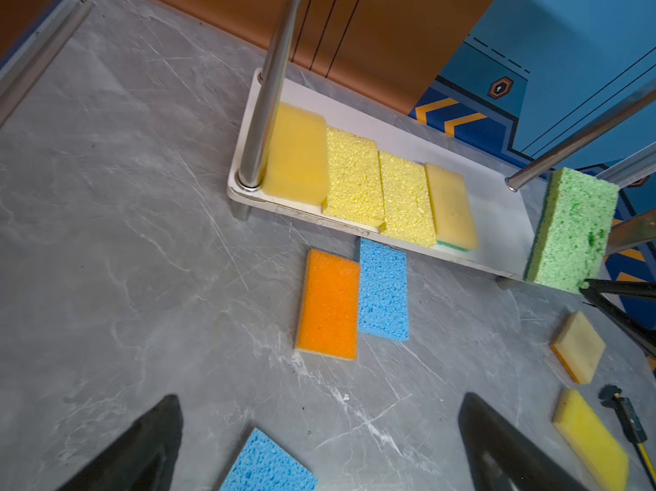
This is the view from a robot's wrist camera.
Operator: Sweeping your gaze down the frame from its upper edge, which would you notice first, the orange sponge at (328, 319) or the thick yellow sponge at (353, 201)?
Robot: The thick yellow sponge.
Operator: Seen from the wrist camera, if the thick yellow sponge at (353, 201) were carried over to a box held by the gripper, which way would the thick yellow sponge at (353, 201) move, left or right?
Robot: Left.
